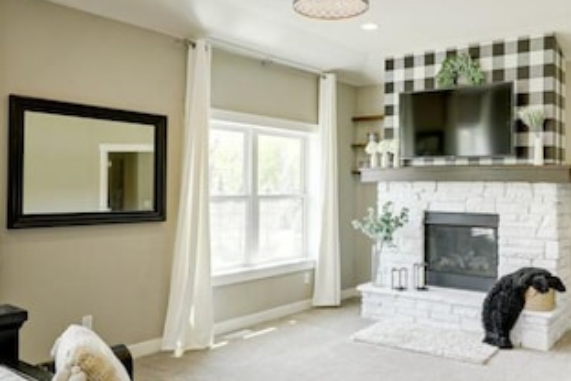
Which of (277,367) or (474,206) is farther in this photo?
(474,206)

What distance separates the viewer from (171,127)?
15.7 ft

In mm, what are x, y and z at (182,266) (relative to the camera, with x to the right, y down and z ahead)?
(-838, 628, 4694)

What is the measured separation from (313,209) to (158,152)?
219 cm

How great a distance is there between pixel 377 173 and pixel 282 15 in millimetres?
2027

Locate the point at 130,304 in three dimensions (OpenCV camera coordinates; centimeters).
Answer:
(-120, 90, 453)

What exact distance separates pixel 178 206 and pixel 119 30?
1493mm

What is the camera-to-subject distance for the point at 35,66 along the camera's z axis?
3.96m

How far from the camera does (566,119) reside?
5120 mm

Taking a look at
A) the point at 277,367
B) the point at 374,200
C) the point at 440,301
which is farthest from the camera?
the point at 374,200

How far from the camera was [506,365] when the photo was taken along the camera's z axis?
4.08 meters

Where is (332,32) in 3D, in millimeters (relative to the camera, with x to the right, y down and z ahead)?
(441, -1450, 4920)

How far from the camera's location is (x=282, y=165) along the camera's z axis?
6.07 meters

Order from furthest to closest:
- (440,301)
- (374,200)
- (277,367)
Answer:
1. (374,200)
2. (440,301)
3. (277,367)

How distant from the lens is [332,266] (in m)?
6.20

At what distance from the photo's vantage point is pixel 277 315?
573cm

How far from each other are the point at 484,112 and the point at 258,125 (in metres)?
2.24

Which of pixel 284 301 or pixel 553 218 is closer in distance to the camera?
pixel 553 218

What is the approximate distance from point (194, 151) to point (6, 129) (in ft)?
4.63

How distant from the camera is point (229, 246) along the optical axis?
18.0ft

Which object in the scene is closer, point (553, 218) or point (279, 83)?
point (553, 218)

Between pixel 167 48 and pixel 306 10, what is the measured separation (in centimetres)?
208

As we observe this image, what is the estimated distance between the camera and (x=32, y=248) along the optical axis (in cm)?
396
